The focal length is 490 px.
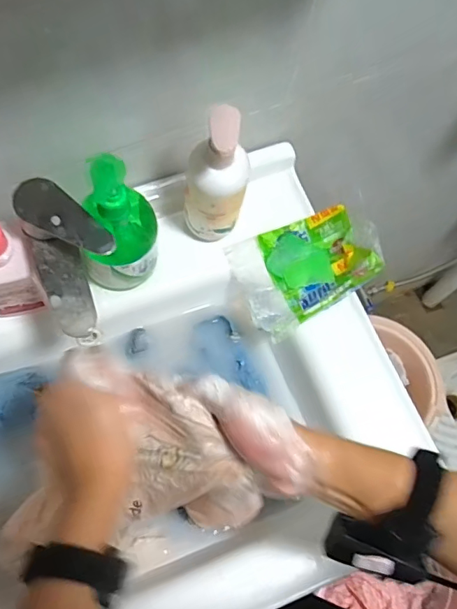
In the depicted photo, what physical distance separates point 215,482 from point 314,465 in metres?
0.08

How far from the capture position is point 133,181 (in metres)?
0.58

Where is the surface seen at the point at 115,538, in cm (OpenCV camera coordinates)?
(-11.9, 24.9, 47.2)

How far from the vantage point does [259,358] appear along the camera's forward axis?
588 millimetres

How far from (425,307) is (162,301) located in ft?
3.81

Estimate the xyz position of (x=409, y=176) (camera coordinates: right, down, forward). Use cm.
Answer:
(39.3, -26.7, 118.8)

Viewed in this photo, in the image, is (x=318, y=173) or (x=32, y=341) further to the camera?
(x=318, y=173)

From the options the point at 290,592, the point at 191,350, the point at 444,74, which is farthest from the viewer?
the point at 444,74

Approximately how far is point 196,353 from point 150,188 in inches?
7.85

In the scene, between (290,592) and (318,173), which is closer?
(290,592)

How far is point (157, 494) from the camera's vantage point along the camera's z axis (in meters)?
0.39

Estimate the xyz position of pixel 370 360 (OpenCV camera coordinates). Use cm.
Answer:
(15.6, 6.6, 55.3)

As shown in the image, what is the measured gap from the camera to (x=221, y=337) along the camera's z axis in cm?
59.7

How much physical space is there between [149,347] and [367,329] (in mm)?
253

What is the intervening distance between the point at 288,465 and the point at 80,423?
0.493ft

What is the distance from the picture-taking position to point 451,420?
52.95 inches

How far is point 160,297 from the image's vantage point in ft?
1.97

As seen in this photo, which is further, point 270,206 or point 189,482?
point 270,206

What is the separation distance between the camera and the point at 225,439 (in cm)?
32.3

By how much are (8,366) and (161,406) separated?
10.59 inches

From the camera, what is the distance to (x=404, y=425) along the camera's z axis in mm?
525

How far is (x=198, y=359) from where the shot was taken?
23.14 inches

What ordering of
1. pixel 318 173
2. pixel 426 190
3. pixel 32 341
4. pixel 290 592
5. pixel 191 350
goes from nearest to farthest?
pixel 290 592, pixel 32 341, pixel 191 350, pixel 426 190, pixel 318 173
